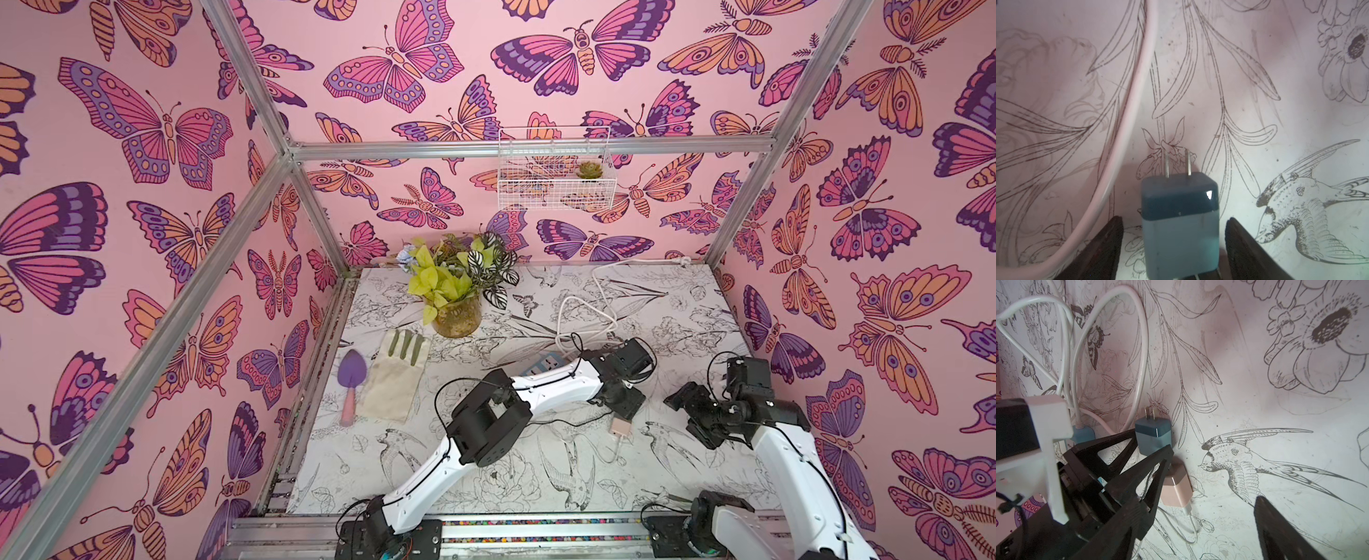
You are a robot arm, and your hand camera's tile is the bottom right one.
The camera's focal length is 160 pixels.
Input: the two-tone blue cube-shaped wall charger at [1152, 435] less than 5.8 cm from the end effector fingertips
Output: no
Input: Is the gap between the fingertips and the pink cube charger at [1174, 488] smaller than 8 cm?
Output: no
